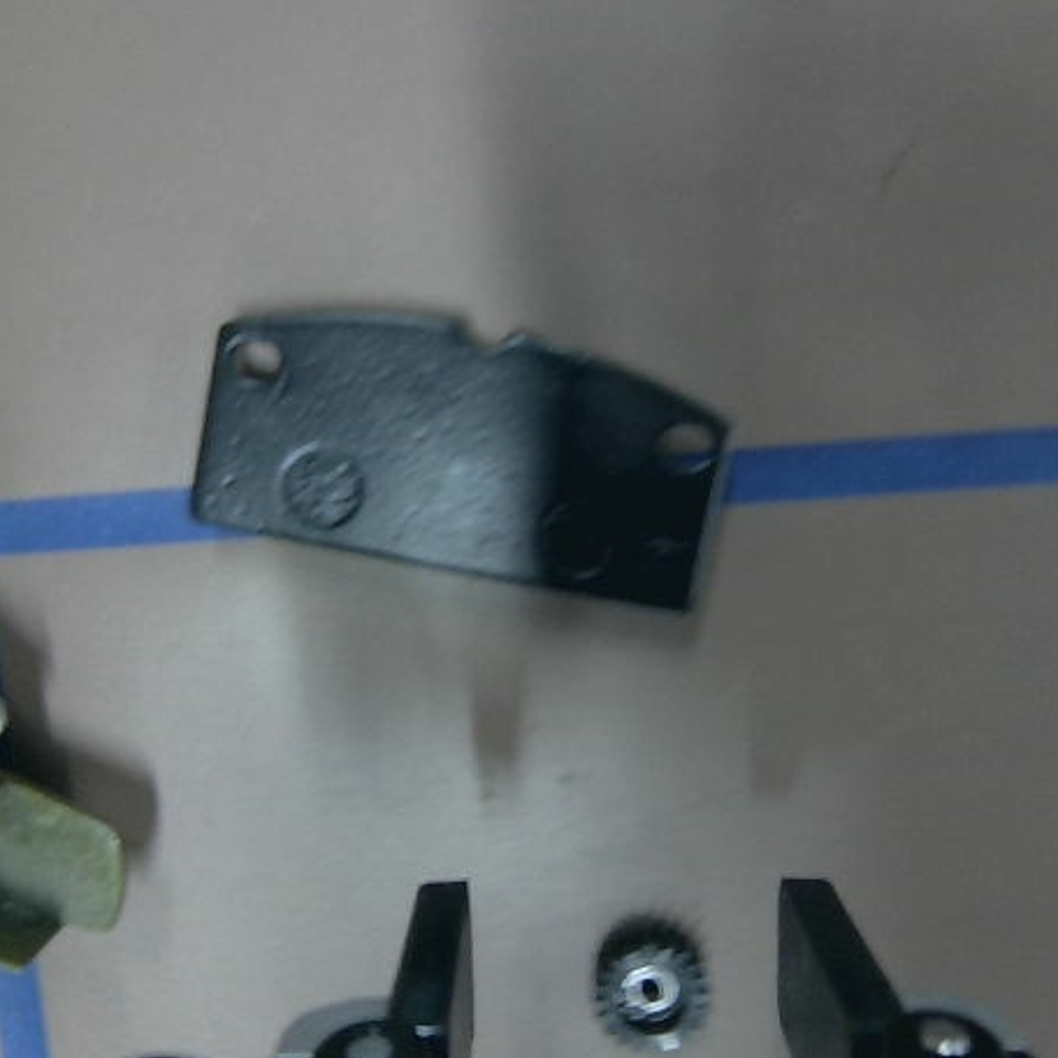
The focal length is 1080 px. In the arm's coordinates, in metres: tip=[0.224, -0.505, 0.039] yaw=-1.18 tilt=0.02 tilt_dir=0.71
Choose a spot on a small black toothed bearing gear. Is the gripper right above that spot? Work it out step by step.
Small black toothed bearing gear: pixel (650, 964)
Where the gripper would land: (609, 840)
Offset right in the image ≈ 0.007 m
Offset up in the image ≈ -0.025 m
Image right, in the arm's axes = (cos(yaw), sin(yaw)) = (cos(-1.18), sin(-1.18)) = (0.381, -0.925)
Image up, in the arm's axes = (-sin(yaw), cos(yaw)) = (0.925, 0.381)
Move = offset right * image right + offset up * image up = 0.007 * (0.381, -0.925) + (-0.025) * (0.925, 0.381) = (-0.020, -0.016) m
Target = tip + move = (0.224, -0.505) + (-0.020, -0.016) = (0.204, -0.521) m
Distance to move = sqrt((-0.020)^2 + (-0.016)^2) = 0.026 m
Lined up (within 0.02 m)? 0.026 >= 0.02, so no
